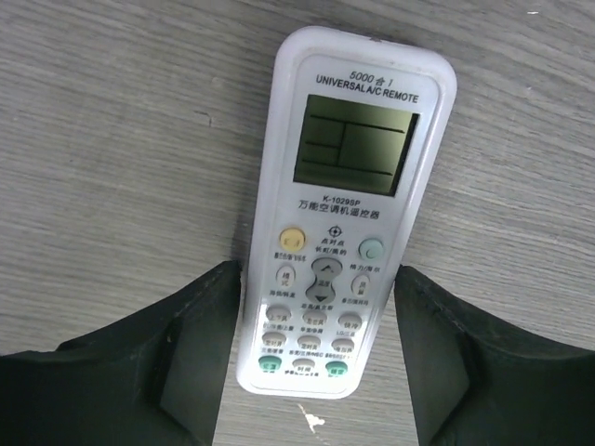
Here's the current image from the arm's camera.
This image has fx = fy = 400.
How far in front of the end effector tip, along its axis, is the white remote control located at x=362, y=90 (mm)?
approximately 12 millimetres
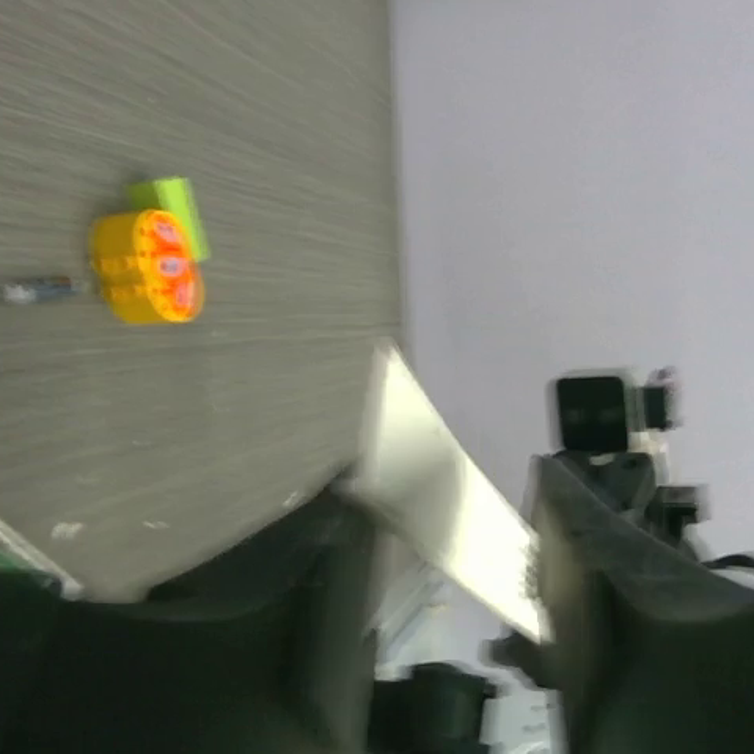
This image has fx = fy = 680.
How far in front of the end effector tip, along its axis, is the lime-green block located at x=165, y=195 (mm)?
approximately 253 millimetres
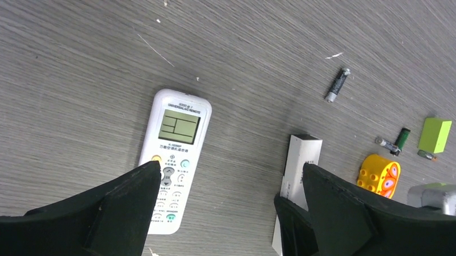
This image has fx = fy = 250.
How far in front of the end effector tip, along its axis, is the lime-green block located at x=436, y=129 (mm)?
approximately 160 millimetres
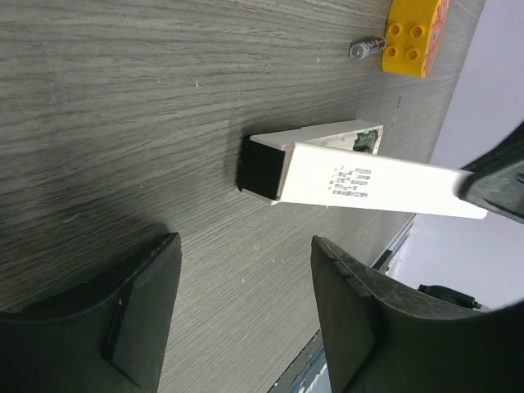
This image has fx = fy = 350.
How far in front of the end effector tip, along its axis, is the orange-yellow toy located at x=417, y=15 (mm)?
approximately 178 millimetres
